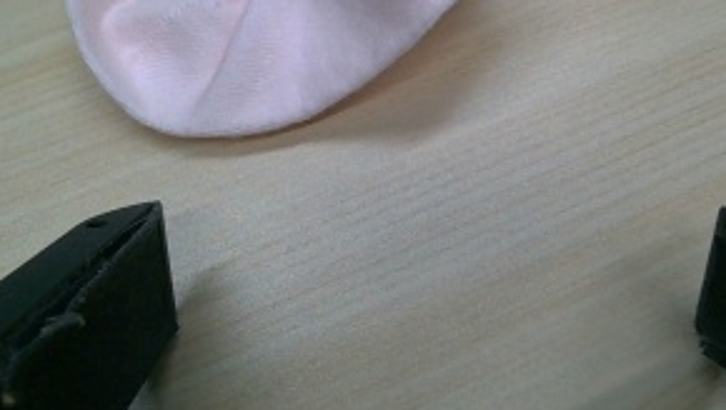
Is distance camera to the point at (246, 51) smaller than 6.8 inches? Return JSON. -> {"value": true}
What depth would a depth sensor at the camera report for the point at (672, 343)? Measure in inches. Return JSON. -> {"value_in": 3.5}
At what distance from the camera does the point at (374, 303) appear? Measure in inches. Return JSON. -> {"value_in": 3.7}
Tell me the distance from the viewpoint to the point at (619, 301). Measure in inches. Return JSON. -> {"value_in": 3.7}
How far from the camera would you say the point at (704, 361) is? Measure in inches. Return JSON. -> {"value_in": 3.5}
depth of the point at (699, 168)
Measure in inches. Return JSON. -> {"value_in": 4.1}
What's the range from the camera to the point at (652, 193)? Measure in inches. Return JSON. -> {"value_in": 4.0}
